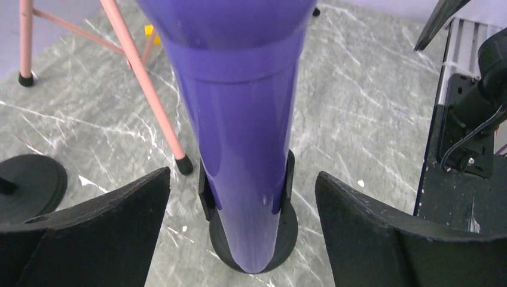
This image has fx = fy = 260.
If the end effector travels 50 mm straight along where it's pointed, does it stop short of the clip stand located at x=282, y=242?
no
Looking at the image, does the pink tripod leg located at x=124, y=34 sit to the right of the end effector?
no
How much reach is still needed along the approach axis to get level with the pink tripod leg located at x=124, y=34? I need it in mm. Digits only.
189
Horizontally speaking, is the clip stand located at x=282, y=242 right of the tool tip?
yes
